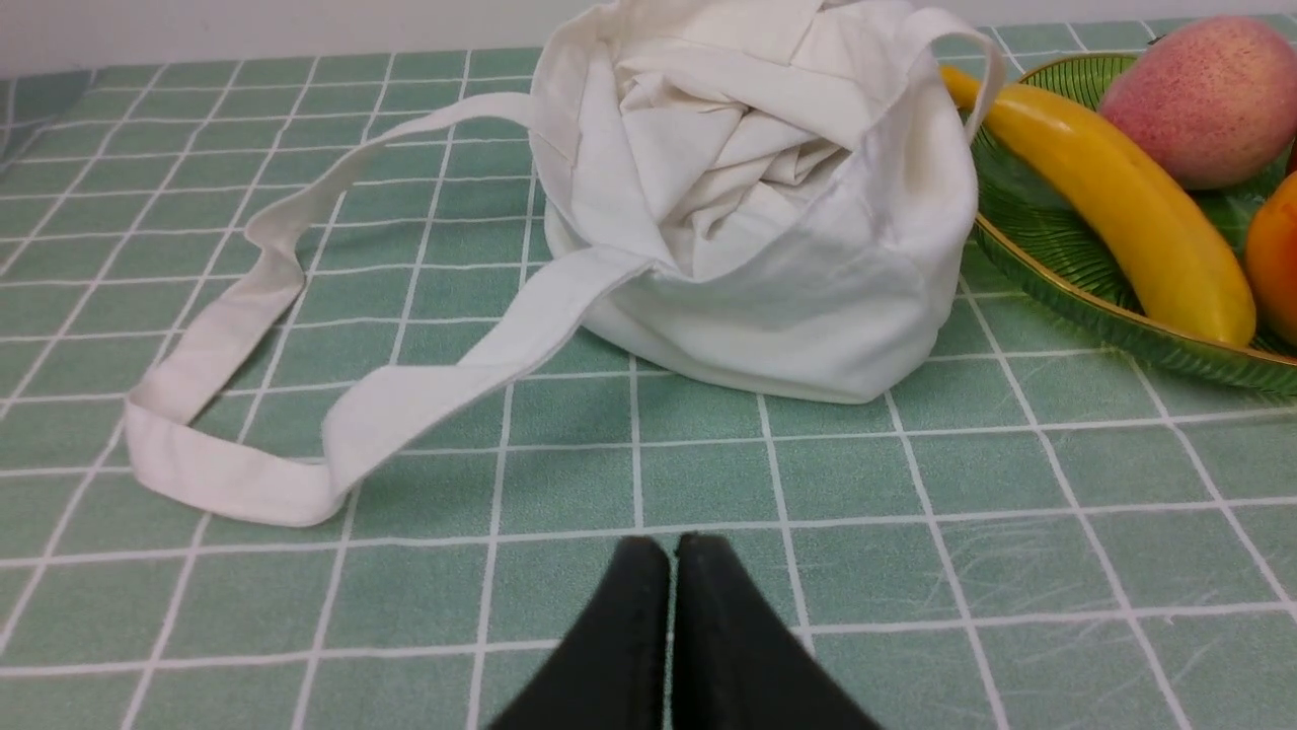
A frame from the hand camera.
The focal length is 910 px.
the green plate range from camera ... 42.0 centimeters
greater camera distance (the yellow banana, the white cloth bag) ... The white cloth bag
